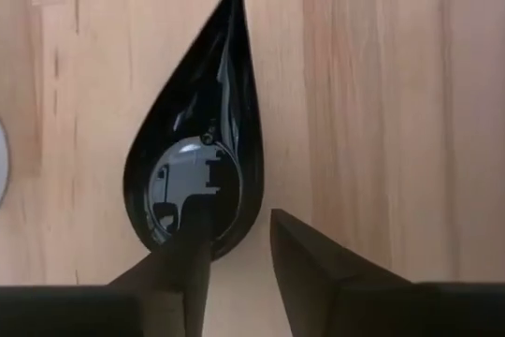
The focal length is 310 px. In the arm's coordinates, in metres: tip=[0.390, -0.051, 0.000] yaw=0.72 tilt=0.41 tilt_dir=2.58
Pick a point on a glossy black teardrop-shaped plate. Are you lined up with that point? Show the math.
Glossy black teardrop-shaped plate: at (198, 159)
Going straight down, the gripper lands at: (244, 222)
Offset right in the picture ≈ -0.014 m
Offset up in the picture ≈ 0.022 m
Picture right, in the arm's axes = (cos(yaw), sin(yaw)) = (cos(0.72), sin(0.72)) = (0.752, 0.659)
Picture up, in the arm's axes = (-sin(yaw), cos(yaw)) = (-0.659, 0.752)
Move = offset right · picture right + offset up · picture up = -0.014 · (0.752, 0.659) + 0.022 · (-0.659, 0.752) = (-0.025, 0.007) m
Target = tip + move = (0.390, -0.051) + (-0.025, 0.007) = (0.365, -0.044) m
Distance to move = √((-0.025)² + 0.007²) = 0.026 m
Lined up (within 0.02 m)? 0.026 ≥ 0.02, so no
